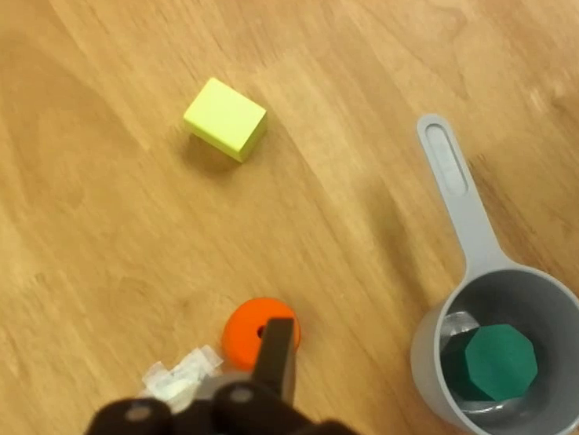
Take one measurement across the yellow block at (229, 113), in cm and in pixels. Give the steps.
Physical span ≈ 3.2 cm
Edge pixels: (209, 145), (242, 94)
Span in pixels = sqrt((242 - 209)^2 + (145 - 94)^2) = 61 px
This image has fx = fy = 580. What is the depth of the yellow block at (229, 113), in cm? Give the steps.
Depth = focal length * physical span / span in pixels = 580 * 3.2 / 61 = 30.4 cm
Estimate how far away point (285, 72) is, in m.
0.343
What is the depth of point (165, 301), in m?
0.302
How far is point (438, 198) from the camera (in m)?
0.345
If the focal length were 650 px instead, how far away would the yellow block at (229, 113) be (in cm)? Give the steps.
Depth = focal length * physical span / span in pixels = 650 * 3.2 / 61 = 34.1 cm
